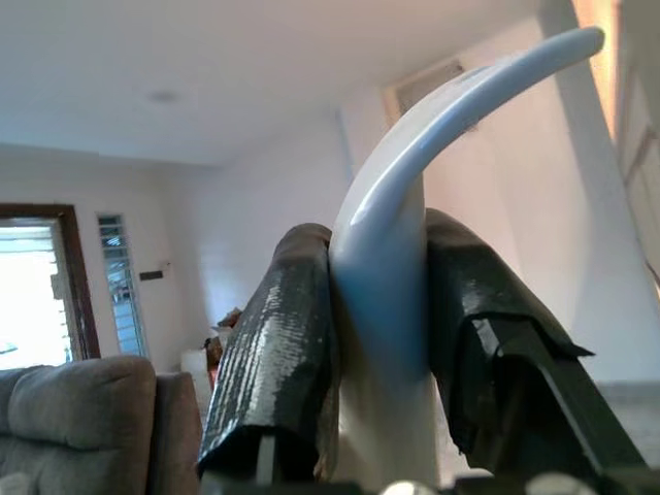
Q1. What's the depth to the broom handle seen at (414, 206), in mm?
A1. 70 mm

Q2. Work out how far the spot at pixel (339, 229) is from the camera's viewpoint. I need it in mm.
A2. 75 mm

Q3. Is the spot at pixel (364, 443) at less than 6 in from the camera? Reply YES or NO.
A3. YES

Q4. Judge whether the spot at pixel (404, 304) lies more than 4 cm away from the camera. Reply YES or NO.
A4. YES

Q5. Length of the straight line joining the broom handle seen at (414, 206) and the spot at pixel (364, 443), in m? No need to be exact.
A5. 0.05 m

